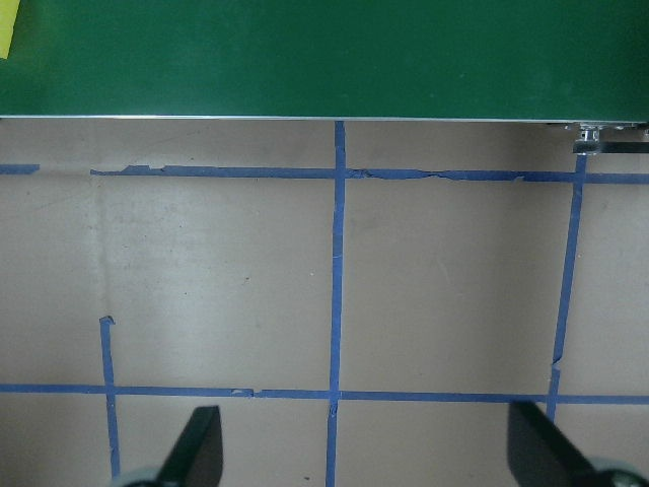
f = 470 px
Give the depth of the point at (558, 50) relative to the camera. Use centimeters. Tell me briefly. -> Around 38.0 cm.
So how far is the point at (476, 63) from the point at (95, 87), in centimeters? Tell me briefly. -> Looks like 31.2 cm.
How far back from the lens is the point at (95, 87), in centimeters? Tell me briefly. -> 38.6 cm.
camera to the point at (202, 124) distance pls
Use centimeters. Tell me briefly. -> Roughly 46.4 cm.
Between the point at (120, 236) and the point at (62, 234), how far is it, in centimeters? Answer in a sentence. -> I'd say 6.0 cm.
Which object lies further away from the lens, the point at (44, 426) or the point at (476, 63)? Tell me briefly. -> The point at (44, 426).
Find the depth of the point at (120, 236). Use centimeters. Answer in a sentence. -> The depth is 48.7 cm.
Can you estimate how far the point at (44, 426) is from the point at (558, 50), in centimeters? Tell me briefly. -> roughly 64.4 cm
